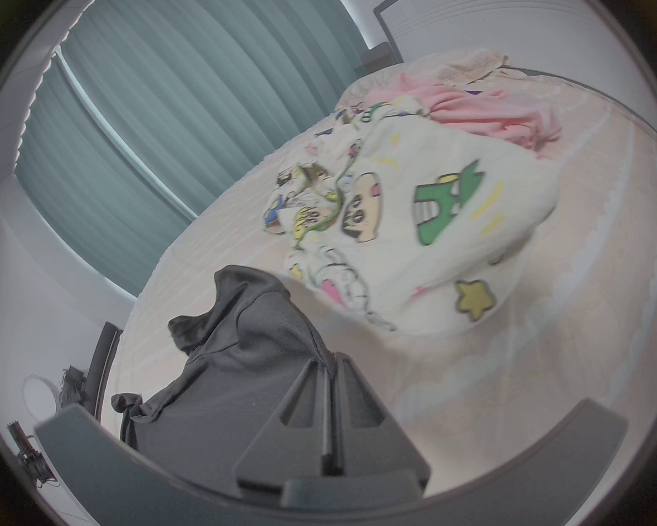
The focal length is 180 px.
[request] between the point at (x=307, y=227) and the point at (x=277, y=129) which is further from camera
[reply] The point at (x=277, y=129)
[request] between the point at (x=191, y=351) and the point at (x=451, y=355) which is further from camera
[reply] The point at (x=191, y=351)
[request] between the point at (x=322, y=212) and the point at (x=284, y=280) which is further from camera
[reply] The point at (x=284, y=280)
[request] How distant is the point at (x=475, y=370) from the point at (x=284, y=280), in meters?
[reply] 0.181 m
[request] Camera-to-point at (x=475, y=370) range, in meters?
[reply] 0.076 m
